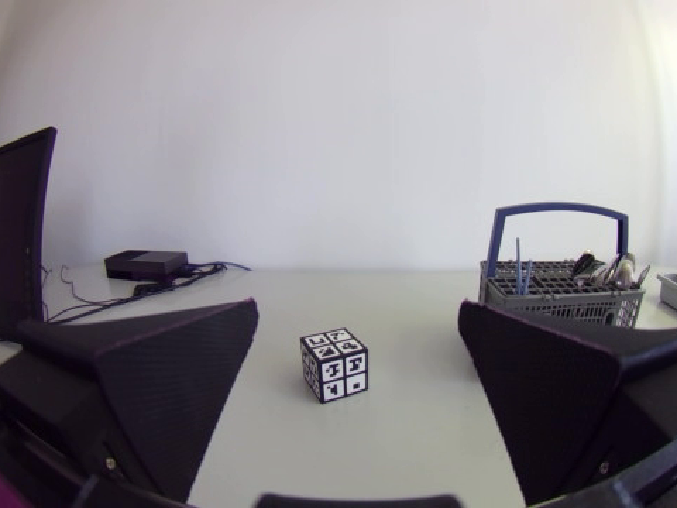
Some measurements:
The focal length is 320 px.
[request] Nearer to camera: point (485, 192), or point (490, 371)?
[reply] Point (490, 371)
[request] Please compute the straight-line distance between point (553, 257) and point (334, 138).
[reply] 68.0 centimeters
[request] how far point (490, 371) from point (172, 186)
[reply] 94.1 centimeters
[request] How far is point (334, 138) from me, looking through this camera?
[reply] 74.7 centimeters
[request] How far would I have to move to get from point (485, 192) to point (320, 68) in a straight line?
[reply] 52.4 centimeters
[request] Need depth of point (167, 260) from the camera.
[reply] 73.7 centimeters
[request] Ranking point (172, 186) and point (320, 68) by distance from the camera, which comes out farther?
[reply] Point (172, 186)
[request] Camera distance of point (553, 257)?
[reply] 75.2 centimeters
